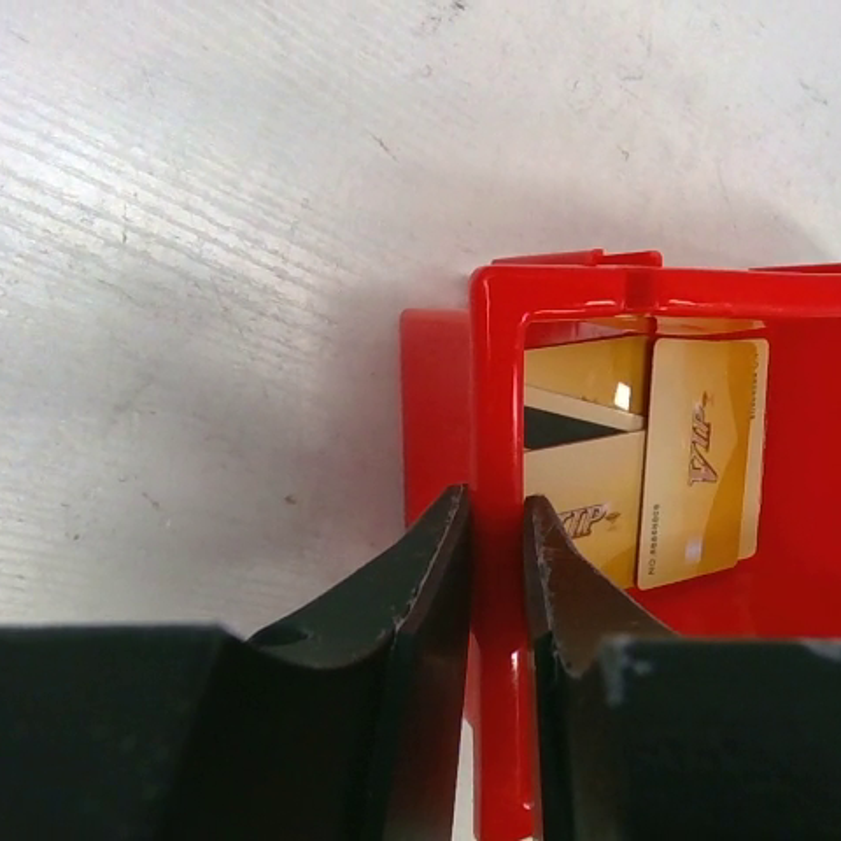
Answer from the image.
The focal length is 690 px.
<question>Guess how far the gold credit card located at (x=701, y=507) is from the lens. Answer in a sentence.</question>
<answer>The camera is separated from the gold credit card located at (x=701, y=507) by 25.8 centimeters.</answer>
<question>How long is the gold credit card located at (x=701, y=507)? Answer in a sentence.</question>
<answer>The length of the gold credit card located at (x=701, y=507) is about 8.8 centimeters.</answer>
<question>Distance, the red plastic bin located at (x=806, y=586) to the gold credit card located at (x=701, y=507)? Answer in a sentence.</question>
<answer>Measured in 3D, the distance from the red plastic bin located at (x=806, y=586) to the gold credit card located at (x=701, y=507) is 4.9 centimeters.</answer>
